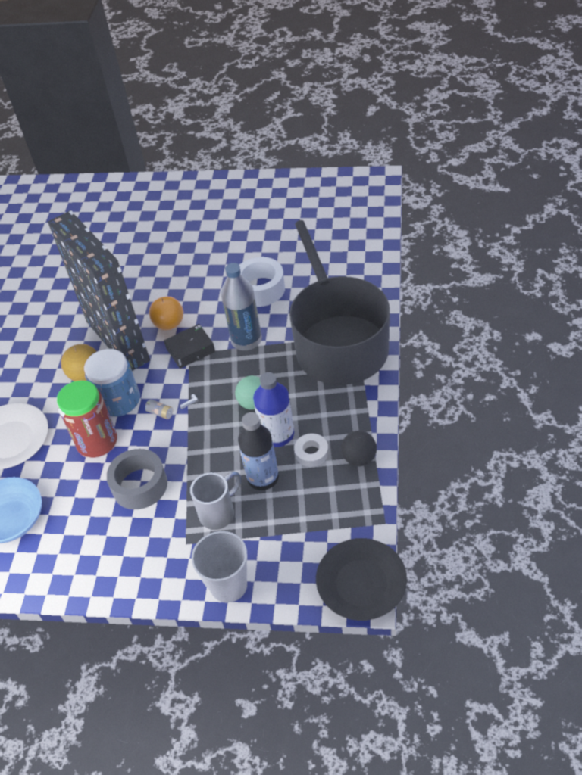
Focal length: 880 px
Which one is deeper in the image, point (409, 265) or the pot seen at (339, 325)?
=> point (409, 265)
The pot seen at (339, 325) to the jar seen at (86, 418), how far? I need it in meters. Digits only.
=> 0.58
Depth reading at the bottle seen at (274, 409)? I need it in meters. Digits only.
=> 1.61
What's the range from the camera to point (392, 552)? I need it in meters. Digits only.
=> 1.50
More than 2.4 meters between the camera and point (112, 595)?
=> No.
Depth of point (154, 206) from the viewer? I need it in meters. Digits only.
=> 2.21
is the jar seen at (86, 418) further away than 3.3 meters from cam
=> No.
